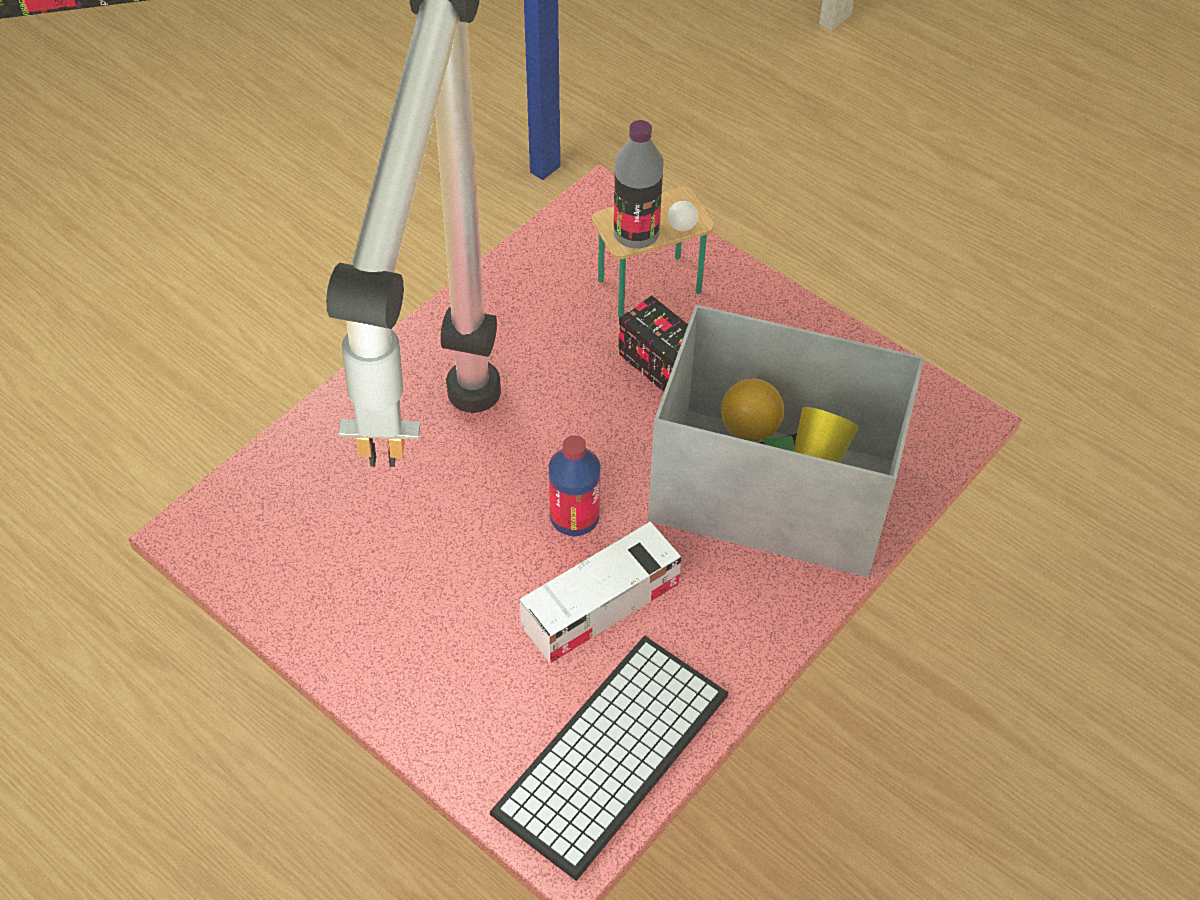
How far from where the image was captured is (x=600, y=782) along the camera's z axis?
5.928ft

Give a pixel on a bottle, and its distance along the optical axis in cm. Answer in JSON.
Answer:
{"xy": [638, 189], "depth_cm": 207.0}

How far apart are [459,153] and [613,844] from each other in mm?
828

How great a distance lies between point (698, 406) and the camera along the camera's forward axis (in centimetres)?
214.5

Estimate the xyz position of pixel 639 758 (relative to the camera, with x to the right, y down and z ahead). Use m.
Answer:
(0.047, 0.369, 1.829)

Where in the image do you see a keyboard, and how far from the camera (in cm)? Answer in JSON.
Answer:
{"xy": [608, 757], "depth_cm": 182.6}

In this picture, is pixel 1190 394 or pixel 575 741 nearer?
pixel 575 741

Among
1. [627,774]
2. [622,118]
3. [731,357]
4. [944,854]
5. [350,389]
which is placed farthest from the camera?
[622,118]

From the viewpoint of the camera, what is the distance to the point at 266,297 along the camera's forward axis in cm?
328.5

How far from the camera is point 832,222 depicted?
343.7 centimetres

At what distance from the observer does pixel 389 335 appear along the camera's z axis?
1605 mm

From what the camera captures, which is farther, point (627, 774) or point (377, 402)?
point (627, 774)

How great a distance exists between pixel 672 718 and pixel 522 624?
23.0 cm

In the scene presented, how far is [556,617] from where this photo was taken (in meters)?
1.88

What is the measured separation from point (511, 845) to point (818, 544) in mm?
549

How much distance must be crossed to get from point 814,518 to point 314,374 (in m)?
1.52

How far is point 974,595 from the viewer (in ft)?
9.37

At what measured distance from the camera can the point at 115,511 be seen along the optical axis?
2.95m

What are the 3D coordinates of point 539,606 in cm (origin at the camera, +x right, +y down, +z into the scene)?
(-7.5, 19.3, 189.0)
